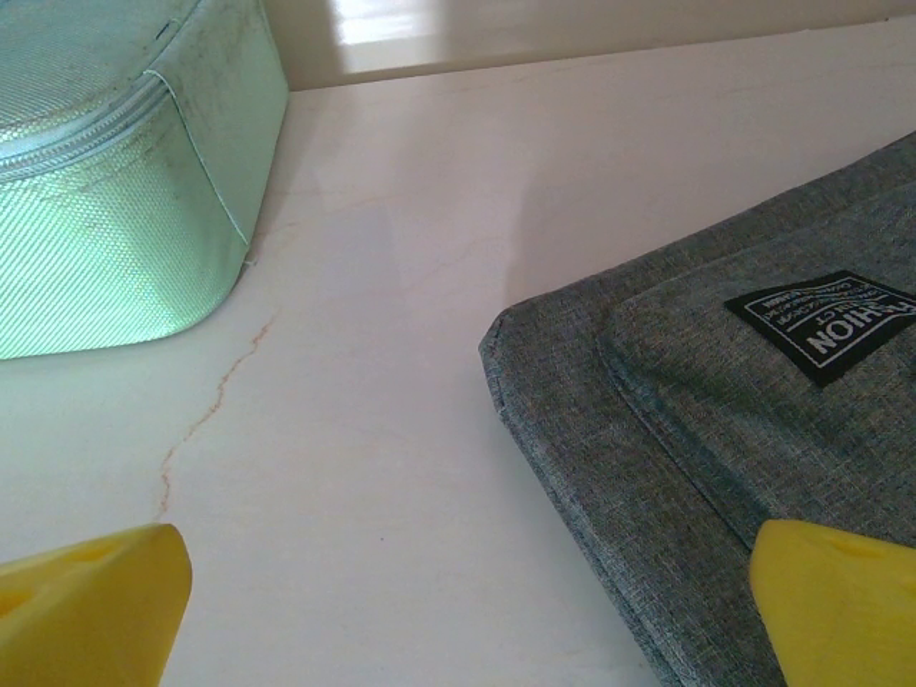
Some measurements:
Input: Right or left: which direction should I push the black label at pixel (832, 321) to close its gap with the photo's centre line? Format: JSON
Output: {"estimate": "left"}
Input: Which side of the black label at pixel (832, 321) do I nudge, right or left, so it ends up farther from the middle of the image? Format: JSON
Output: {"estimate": "left"}
